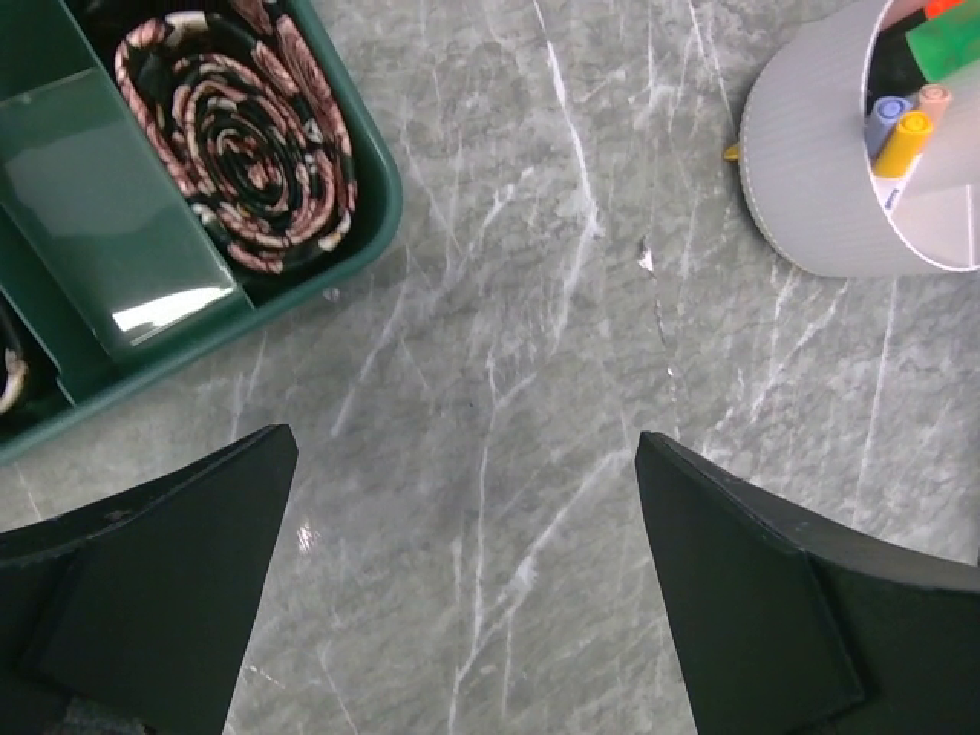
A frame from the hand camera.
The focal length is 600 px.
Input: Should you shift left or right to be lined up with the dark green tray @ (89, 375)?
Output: Left
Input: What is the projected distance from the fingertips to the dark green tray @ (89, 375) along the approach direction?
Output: 4.6 cm
